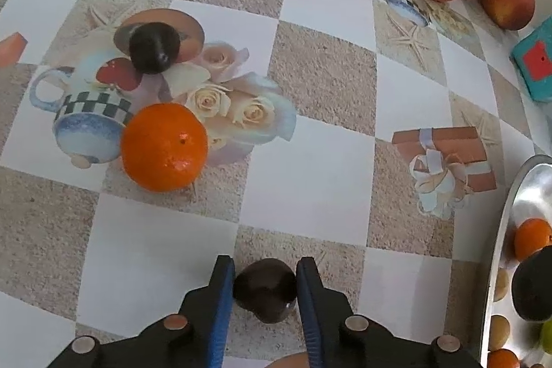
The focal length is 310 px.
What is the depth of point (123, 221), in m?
0.128
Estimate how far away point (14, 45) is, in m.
0.131
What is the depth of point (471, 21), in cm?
23.6
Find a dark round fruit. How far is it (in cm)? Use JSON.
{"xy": [265, 289], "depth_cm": 11.6}
